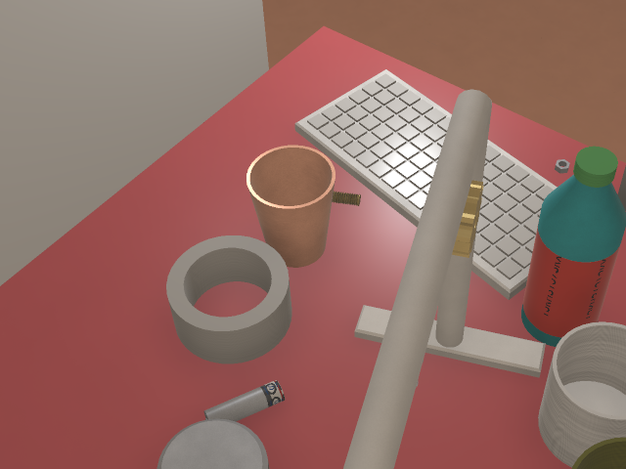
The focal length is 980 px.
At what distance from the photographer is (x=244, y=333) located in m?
0.818

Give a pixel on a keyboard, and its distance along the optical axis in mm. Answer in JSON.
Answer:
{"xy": [402, 162], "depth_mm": 978}

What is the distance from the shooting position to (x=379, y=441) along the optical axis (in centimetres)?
47.1

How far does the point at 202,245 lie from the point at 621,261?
383 millimetres

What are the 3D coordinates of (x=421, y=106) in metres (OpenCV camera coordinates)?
(0.113, -0.135, 1.030)

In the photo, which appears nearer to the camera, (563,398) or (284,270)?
(563,398)

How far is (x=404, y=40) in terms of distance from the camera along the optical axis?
2410 mm

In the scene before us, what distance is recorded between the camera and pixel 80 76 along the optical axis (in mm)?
1028

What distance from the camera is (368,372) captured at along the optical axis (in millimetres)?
835

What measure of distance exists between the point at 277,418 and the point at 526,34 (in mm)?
1805

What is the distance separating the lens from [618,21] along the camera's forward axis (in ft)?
7.956

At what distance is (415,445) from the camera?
0.788 metres

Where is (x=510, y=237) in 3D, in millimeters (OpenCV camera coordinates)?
(182, 3, 909)

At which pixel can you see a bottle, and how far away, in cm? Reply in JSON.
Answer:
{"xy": [574, 249], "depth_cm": 74.9}

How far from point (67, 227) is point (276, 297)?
0.387m

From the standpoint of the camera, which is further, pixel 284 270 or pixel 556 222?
pixel 284 270

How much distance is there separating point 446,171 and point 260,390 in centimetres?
30.1

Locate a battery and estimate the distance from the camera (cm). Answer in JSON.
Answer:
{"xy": [247, 403], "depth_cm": 80.1}

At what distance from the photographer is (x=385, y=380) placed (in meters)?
0.493

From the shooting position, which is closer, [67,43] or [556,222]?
[556,222]
